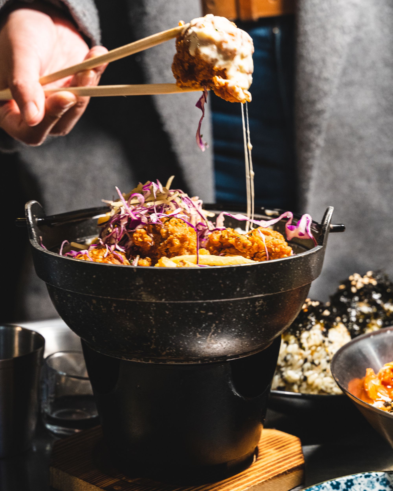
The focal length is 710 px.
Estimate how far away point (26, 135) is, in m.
0.66
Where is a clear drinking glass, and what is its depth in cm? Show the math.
Pixel: (67, 394)
Edges: (62, 351), (72, 433)
Size in pixels = √((72 − 62)² + (433 − 351)²) = 83 px
Actual size ≈ 6.7 cm
Distance = focal length × actual size ÷ size in pixels = 710 × 6.7 ÷ 83 = 57.3 cm
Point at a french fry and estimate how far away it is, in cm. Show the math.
Pixel: (212, 260)
Edges: (159, 260), (256, 261)
Size in pixels = √((256 − 159)² + (261 − 260)²) = 97 px
Actual size ≈ 6.2 cm
Distance = focal length × actual size ÷ size in pixels = 710 × 6.2 ÷ 97 = 45.4 cm
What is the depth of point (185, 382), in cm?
45.8
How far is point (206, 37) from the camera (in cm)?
46.8
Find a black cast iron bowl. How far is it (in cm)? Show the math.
Pixel: (173, 294)
Edges: (38, 275), (303, 302)
Size in pixels = √((303 − 38)² + (302 − 275)²) = 266 px
Actual size ≈ 16.1 cm
Distance = focal length × actual size ÷ size in pixels = 710 × 16.1 ÷ 266 = 43.0 cm
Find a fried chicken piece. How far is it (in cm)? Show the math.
Pixel: (215, 58)
Edges: (185, 28), (250, 94)
Size in pixels = √((250 − 185)² + (94 − 28)²) = 93 px
Actual size ≈ 6.2 cm
Distance = focal length × actual size ÷ size in pixels = 710 × 6.2 ÷ 93 = 47.3 cm
